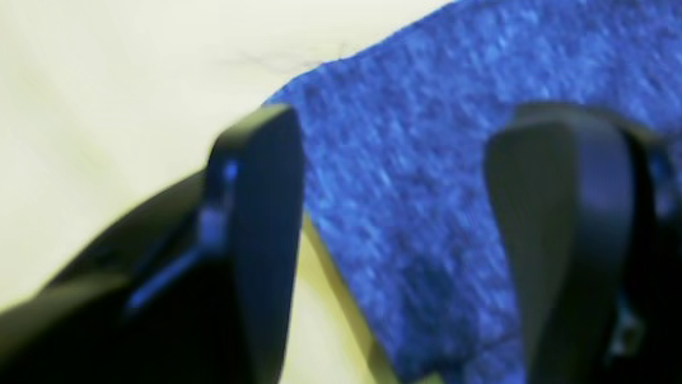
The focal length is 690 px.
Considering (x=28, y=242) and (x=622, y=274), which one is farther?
(x=28, y=242)

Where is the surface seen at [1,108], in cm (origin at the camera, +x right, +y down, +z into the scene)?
(-8.4, -2.1, 18.8)

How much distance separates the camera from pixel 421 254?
0.567ft

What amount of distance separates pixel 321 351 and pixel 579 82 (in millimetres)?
98

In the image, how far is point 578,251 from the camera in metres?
0.079

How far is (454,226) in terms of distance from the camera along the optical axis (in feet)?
0.574

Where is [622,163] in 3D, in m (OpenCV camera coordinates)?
(0.033, -0.003, 0.078)

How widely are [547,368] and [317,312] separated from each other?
0.093 metres

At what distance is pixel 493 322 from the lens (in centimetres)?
17.1

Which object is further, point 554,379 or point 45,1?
point 45,1

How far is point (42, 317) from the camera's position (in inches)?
2.70

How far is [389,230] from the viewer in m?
0.173

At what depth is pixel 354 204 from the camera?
174 mm

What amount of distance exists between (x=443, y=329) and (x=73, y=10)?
0.126m

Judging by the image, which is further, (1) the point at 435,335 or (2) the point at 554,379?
(1) the point at 435,335

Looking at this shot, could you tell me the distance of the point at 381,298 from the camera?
169mm

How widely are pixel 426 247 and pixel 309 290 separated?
3.2cm

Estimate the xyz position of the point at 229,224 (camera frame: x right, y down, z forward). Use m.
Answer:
(-0.013, 0.004, 0.084)

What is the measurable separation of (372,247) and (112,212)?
0.216ft

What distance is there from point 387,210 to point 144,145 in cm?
6.4

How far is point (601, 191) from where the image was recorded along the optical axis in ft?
0.253
